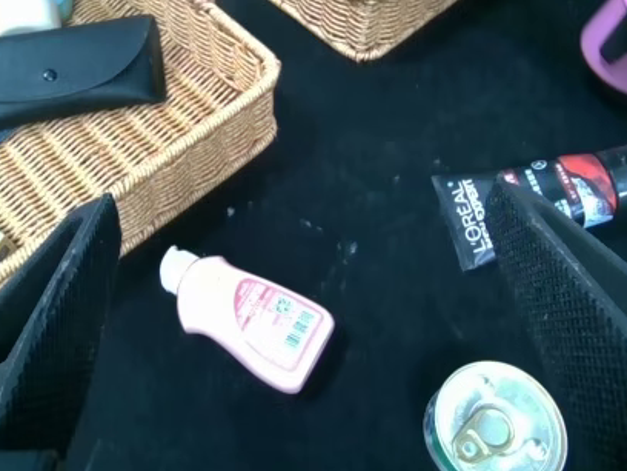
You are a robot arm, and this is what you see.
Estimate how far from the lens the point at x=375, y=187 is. Depth: 37.5cm.
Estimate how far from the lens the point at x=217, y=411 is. Depth: 29.3cm.
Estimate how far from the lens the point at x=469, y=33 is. Depth: 45.8cm.
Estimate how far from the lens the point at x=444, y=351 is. Depth: 32.1cm.
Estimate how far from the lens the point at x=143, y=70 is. Depth: 37.5cm.
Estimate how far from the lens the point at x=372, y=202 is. Depth: 36.8cm.
